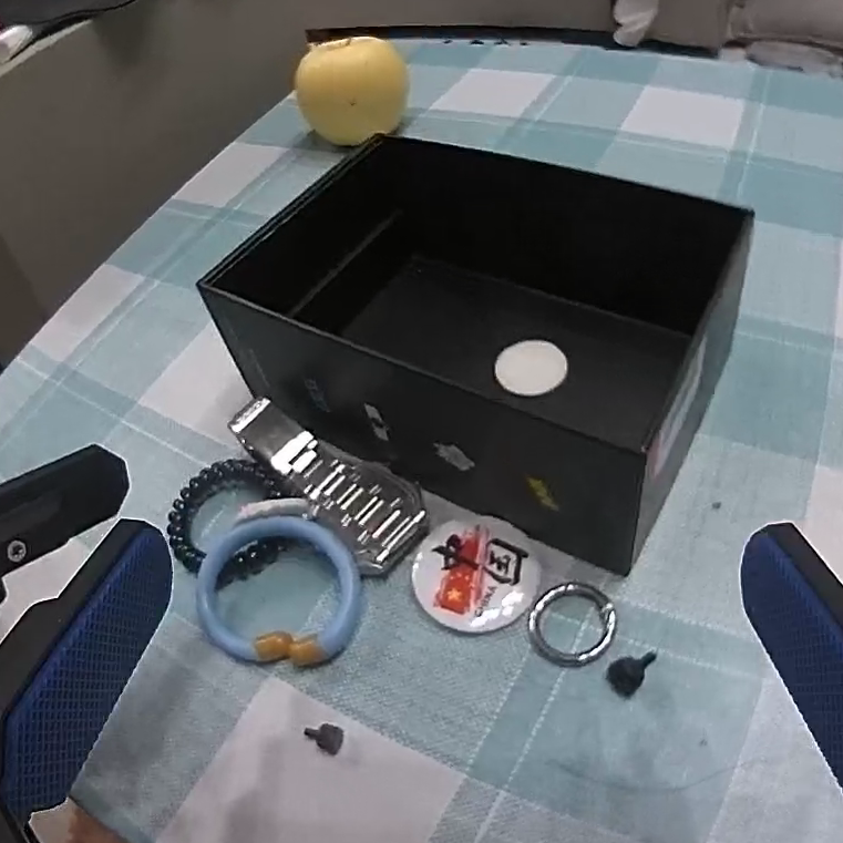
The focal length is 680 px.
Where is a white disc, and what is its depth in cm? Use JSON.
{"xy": [532, 368], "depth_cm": 28.1}
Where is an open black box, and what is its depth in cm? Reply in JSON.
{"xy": [485, 327], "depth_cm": 30.5}
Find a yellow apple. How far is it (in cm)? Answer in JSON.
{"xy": [352, 89], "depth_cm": 40.4}
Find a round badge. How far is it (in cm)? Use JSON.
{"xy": [474, 576], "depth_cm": 21.4}
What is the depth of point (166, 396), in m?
0.304
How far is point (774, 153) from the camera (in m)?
0.383
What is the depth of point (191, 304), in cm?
35.3
